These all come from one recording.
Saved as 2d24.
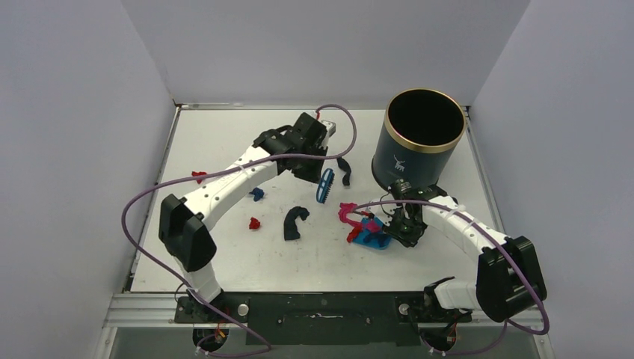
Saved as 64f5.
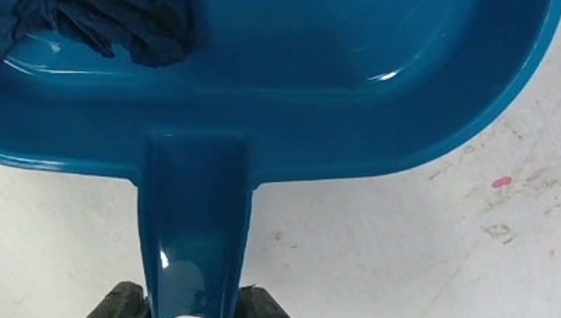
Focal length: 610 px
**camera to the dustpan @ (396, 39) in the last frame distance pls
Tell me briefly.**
Depth: 0.132 m.

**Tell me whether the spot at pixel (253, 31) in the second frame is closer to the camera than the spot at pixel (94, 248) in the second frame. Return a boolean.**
true

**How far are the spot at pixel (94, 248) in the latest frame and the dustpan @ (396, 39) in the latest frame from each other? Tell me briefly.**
Straight line: 0.108 m.

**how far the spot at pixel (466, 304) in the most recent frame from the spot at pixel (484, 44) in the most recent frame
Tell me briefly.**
Looks like 0.128 m.

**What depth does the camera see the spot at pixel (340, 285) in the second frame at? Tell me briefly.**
Depth: 0.206 m.

